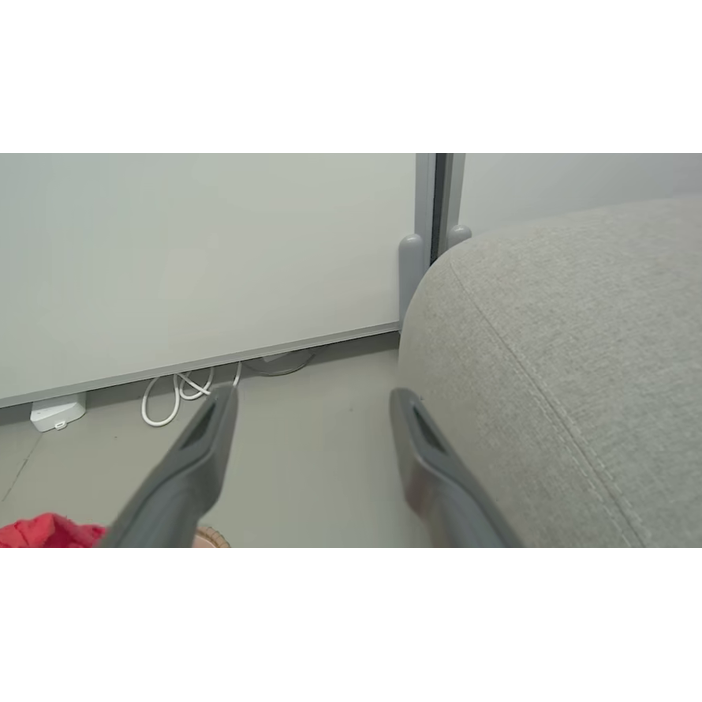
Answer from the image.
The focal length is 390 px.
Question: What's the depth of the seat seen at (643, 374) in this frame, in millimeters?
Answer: ~199 mm

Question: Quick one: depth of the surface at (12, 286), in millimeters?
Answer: ~534 mm

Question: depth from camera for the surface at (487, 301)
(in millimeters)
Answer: ~292 mm

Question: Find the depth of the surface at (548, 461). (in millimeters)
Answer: ~197 mm

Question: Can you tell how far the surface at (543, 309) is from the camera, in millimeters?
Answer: ~260 mm

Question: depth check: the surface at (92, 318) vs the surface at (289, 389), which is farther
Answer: The surface at (289, 389)

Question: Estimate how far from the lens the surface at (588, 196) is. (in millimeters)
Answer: ~652 mm

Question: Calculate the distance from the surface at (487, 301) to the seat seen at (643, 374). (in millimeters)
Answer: ~114 mm

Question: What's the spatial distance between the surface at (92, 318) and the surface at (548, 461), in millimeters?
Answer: ~661 mm

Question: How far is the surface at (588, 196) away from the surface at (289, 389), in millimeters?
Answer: ~593 mm

